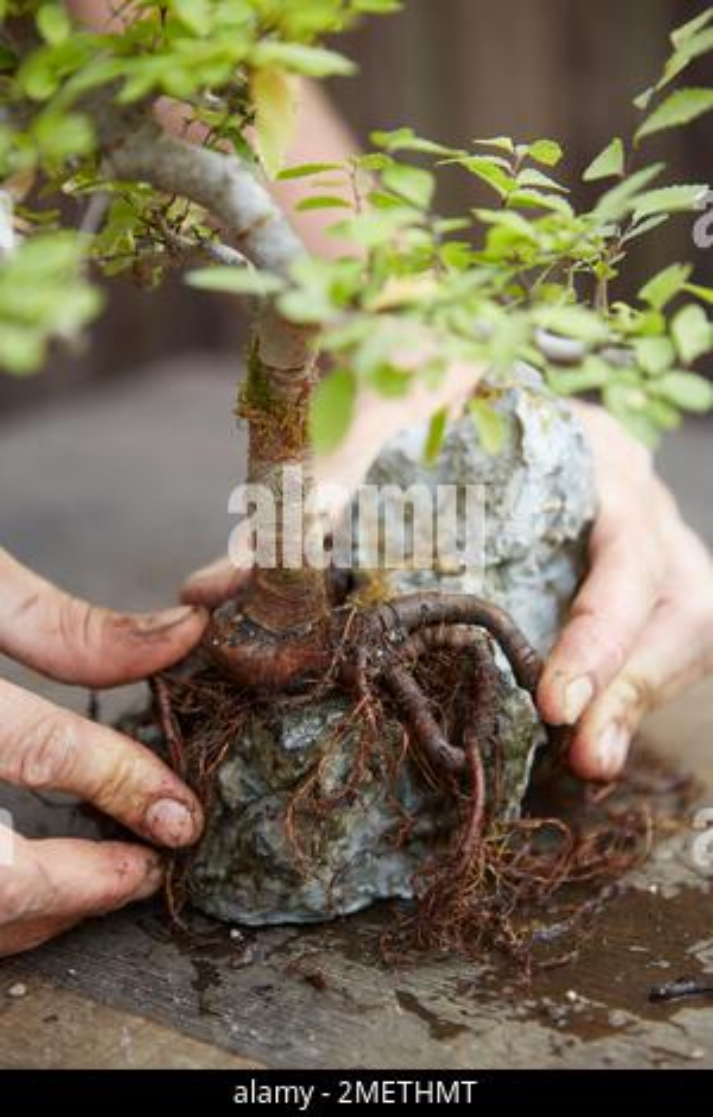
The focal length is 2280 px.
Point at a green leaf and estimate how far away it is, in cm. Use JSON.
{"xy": [274, 115], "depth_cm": 69.9}
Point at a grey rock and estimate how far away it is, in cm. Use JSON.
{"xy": [305, 737], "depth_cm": 79.8}
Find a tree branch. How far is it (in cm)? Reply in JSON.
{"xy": [203, 186], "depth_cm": 70.1}
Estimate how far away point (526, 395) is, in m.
0.857
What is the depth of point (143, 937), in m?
0.803
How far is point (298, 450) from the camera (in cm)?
77.7
